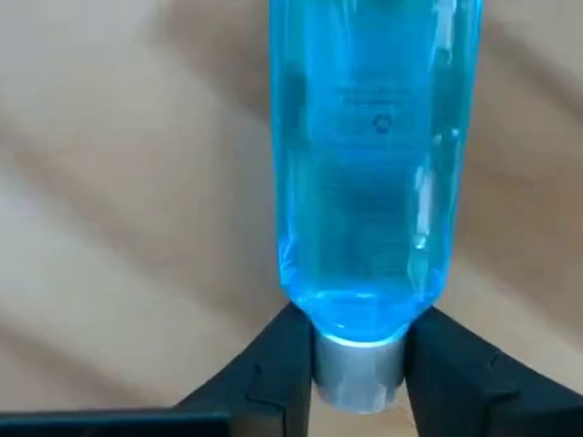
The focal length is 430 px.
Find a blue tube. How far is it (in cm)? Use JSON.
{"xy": [374, 57], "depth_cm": 6.8}
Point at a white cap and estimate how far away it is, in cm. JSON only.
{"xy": [357, 367], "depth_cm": 8.8}
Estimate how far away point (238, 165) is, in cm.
10.1
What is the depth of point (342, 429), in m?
0.135
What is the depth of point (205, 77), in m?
0.093
